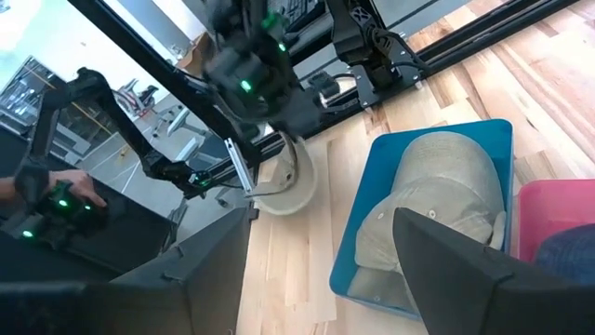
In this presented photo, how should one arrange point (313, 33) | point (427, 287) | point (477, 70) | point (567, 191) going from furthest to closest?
point (313, 33) → point (477, 70) → point (567, 191) → point (427, 287)

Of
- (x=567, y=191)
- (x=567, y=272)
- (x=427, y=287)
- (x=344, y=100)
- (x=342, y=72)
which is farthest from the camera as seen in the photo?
(x=342, y=72)

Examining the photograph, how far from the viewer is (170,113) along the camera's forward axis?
4863 millimetres

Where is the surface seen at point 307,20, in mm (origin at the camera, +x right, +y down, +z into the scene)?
(41, -490, 989)

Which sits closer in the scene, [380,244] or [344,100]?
[380,244]

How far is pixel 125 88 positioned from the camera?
469.8 centimetres

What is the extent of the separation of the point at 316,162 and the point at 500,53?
38.8cm

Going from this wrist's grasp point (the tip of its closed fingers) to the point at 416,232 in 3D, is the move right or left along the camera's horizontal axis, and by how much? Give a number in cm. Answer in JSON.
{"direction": "right", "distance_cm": 2.5}

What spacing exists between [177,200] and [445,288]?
10.445ft

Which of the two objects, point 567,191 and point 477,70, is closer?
point 567,191

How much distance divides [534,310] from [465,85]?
0.570m

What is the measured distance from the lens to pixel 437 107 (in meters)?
0.538

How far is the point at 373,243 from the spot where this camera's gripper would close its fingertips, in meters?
0.276

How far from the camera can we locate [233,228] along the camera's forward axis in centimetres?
8.6

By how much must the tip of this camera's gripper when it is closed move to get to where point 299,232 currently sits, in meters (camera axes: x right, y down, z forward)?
(-0.001, 0.096, 0.448)

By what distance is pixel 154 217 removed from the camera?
2.575m

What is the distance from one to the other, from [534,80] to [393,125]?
219 mm

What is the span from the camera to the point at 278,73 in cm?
39.7

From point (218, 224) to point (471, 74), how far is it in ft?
1.939

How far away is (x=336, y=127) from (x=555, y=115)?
0.382 metres

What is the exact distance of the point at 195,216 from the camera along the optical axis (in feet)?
8.525

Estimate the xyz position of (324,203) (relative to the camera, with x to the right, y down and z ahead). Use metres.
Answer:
(0.056, 0.062, 0.560)

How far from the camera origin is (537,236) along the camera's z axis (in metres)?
0.327

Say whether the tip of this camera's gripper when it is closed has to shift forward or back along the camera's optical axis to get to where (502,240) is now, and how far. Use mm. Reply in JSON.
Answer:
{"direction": "forward", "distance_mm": 176}

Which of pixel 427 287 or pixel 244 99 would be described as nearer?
pixel 427 287

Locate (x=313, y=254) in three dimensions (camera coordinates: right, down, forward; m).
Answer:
(0.032, 0.142, 0.508)

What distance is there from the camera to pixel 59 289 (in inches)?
1.36
